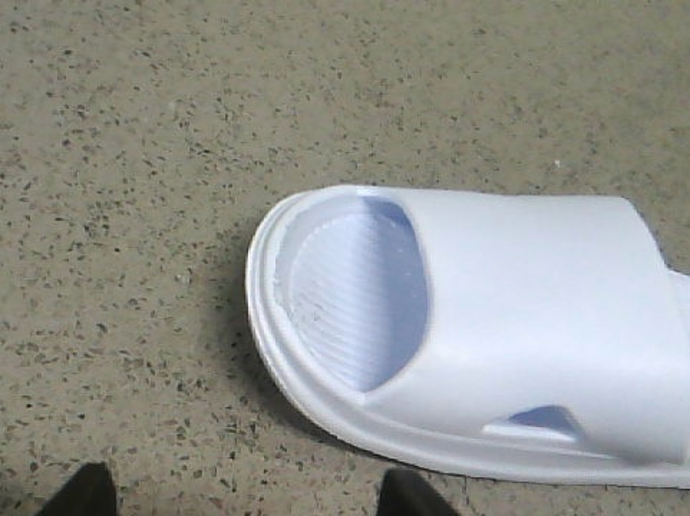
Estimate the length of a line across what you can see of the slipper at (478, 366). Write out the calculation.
Actual span ~ 8.9 cm
Endpoints: (474, 474), (486, 195)
Span in pixels = sqrt((486 - 474)**2 + (474 - 195)**2) = 279 px
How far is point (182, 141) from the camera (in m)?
0.256
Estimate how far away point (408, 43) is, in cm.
33.9
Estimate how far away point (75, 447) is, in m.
0.187
